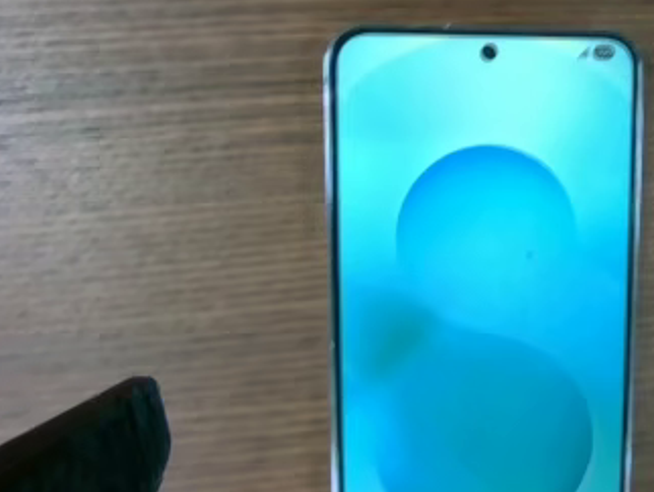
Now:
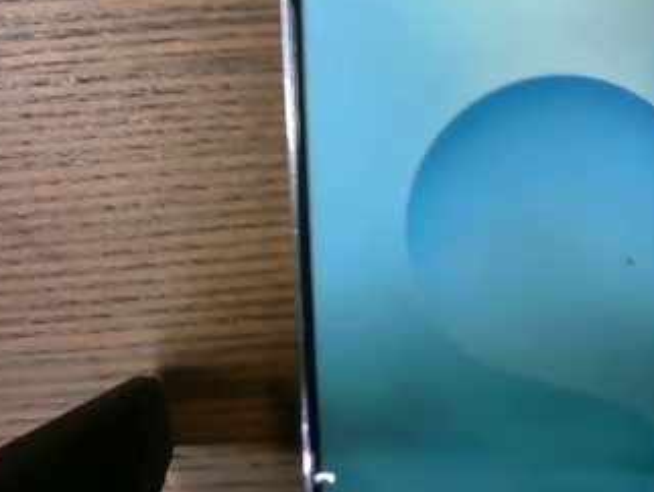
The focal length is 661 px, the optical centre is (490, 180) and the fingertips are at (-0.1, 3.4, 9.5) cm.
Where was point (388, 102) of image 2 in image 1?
[388, 162]
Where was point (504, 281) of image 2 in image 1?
[457, 268]
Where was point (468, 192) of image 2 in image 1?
[435, 213]
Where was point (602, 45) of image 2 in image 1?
[510, 129]
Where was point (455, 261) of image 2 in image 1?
[430, 255]
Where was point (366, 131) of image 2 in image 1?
[374, 179]
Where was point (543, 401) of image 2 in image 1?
[482, 343]
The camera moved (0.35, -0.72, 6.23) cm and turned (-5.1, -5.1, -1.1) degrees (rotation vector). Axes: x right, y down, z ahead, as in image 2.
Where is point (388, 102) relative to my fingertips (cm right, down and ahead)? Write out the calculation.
Match in image 1: (388, 162)
Lens distortion: small
Without the rotation = (388, 162) rotated by (5.1, 5.1, 1.1) degrees = (448, 102)
Disparity in x = 448 − 388 = 60 px
Pixels from centre = 448 − 490 = -42 px
Depth = (focal length × move right − pixels from centre × move ahead) / disparity = (661 × 0.35 − (-42) × 6.23) / 60 = (231.35 − (-261.66)) / 60 = 493.01 / 60 = 8.2 cm
Right of the camera = (x − centre x) × depth / focal length = (388 − 490) × 8.2 / 661 = -1.3 cm
Down from the camera = (y − centre y) × depth / focal length = (102 − 180) × 8.2 / 661 = -1.0 cm
Offset = (right, down, depth) − fingertips = (-1.3, -1.0, 8.2) − (-0.1, 3.4, 9.5) = (-1.2, -4.4, -1.3) cm
Would the fingertips close on that exact spot? no
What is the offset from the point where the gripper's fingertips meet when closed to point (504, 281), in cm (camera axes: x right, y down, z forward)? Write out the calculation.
Match in image 1: (457, 268)
Lens distortion: small
Without the rotation = (457, 268) rotated by (5.1, 5.1, 1.1) degrees = (515, 209)
Disparity in y = 209 − 281 = -72 px
Pixels from centre = 209 − 180 = 29 px
Depth = (focal length × move down − pixels from centre × move ahead) / disparity = (661 × (-0.72) − 29 × 6.23) / (-72) = (-475.92 − 180.67) / (-72) = -656.59 / (-72) = 9.1 cm
Right of the camera = (x − centre x) × depth / focal length = (504 − 490) × 9.1 / 661 = 0.2 cm
Down from the camera = (y − centre y) × depth / focal length = (281 − 180) × 9.1 / 661 = 1.4 cm
Offset = (right, down, depth) − fingertips = (0.2, 1.4, 9.1) − (-0.1, 3.4, 9.5) = (0.3, -2.0, -0.4) cm
Would the fingertips close on that exact spot? no
